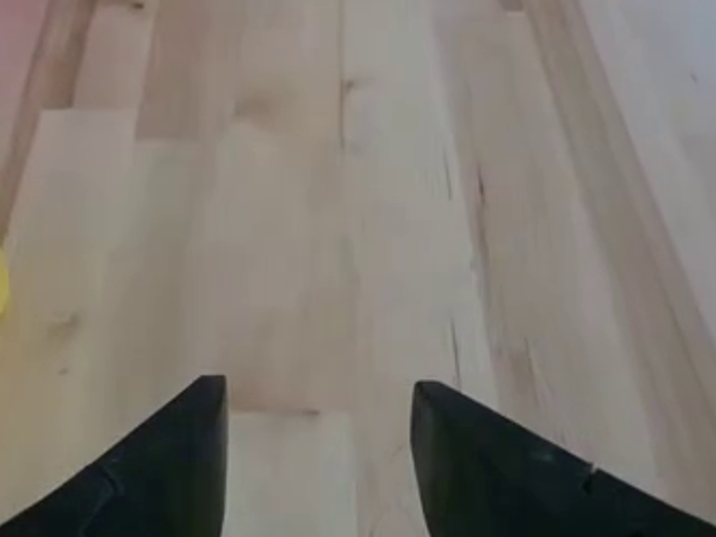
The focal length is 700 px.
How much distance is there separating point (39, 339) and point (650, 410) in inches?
7.96

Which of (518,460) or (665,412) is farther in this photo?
(665,412)

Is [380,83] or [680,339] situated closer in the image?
[680,339]

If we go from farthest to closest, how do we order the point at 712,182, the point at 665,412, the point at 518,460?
1. the point at 712,182
2. the point at 665,412
3. the point at 518,460

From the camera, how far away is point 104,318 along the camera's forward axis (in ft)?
0.779

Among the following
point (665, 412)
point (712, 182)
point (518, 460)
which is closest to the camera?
point (518, 460)

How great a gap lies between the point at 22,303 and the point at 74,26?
161mm

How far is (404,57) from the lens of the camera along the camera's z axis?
324mm

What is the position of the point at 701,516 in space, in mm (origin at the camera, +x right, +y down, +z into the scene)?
(98, 71, 214)

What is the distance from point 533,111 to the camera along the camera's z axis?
1.009 ft

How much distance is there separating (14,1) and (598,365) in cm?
32.0

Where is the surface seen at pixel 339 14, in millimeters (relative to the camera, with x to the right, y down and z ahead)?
(-10, -123, 341)

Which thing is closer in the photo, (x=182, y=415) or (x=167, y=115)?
(x=182, y=415)

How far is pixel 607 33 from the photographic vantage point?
33.8 centimetres

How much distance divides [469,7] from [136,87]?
162 mm

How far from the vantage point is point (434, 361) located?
237 mm

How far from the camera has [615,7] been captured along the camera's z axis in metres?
0.350

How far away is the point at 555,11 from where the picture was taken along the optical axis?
347 mm

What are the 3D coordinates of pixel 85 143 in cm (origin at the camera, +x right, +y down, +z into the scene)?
(-11.6, -5.3, 28.5)

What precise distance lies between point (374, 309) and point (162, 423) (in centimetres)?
16.5

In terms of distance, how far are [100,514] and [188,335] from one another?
178 millimetres

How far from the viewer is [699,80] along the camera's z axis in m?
0.321

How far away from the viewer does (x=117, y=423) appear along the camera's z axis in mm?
216
